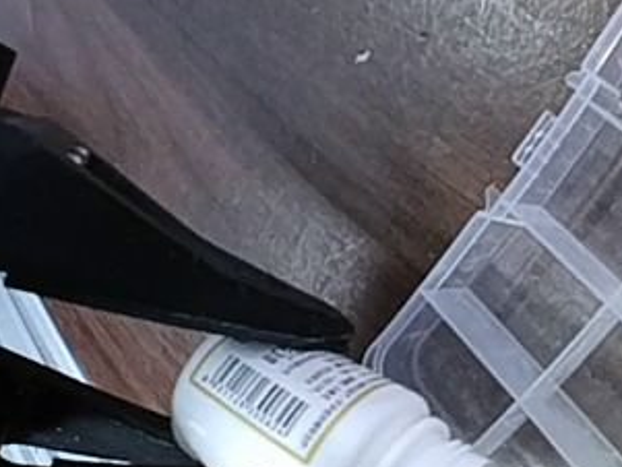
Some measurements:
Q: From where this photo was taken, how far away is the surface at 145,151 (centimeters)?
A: Maybe 24.0 centimeters.
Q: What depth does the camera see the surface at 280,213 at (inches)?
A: The surface at 280,213 sits about 7.7 inches away.
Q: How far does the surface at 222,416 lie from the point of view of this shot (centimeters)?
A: 12.2 centimeters, roughly.
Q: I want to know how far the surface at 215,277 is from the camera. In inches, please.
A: Maybe 4.5 inches.
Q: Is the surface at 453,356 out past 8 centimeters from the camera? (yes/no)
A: Yes.
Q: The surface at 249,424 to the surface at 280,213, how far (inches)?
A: Somewhere around 3.4 inches.
